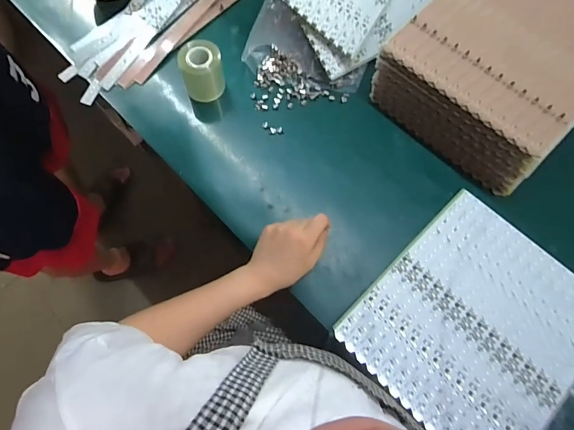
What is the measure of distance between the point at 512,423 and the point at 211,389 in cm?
39.3

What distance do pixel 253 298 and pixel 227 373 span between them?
192 millimetres

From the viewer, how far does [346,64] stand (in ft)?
1.850

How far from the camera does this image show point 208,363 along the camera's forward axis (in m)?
0.259

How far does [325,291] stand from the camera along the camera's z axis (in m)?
0.459

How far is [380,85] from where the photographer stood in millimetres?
534

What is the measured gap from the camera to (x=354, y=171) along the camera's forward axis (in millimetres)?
513

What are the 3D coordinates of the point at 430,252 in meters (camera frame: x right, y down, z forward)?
(0.194, 0.052, 0.494)

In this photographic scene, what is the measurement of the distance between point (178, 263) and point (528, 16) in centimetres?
104.1

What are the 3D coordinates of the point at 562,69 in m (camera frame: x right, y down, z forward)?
(0.339, -0.180, 0.472)

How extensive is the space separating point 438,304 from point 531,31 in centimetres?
37.9

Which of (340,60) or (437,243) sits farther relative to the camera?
(340,60)

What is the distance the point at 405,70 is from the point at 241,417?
1.520ft

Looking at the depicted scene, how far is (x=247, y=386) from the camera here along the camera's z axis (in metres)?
0.238

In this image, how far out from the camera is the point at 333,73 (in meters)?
0.553

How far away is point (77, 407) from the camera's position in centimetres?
16.4

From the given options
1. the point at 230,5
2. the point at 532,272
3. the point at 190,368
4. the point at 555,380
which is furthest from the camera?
the point at 230,5

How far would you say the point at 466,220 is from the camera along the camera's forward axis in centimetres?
51.3

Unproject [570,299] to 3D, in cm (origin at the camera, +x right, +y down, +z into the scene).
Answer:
(36.1, 11.0, 47.9)

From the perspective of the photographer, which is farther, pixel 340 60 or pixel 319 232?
pixel 340 60

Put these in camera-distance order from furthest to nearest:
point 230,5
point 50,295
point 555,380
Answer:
point 50,295 → point 230,5 → point 555,380

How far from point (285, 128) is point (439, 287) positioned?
0.315 metres

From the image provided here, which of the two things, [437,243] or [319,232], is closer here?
[319,232]
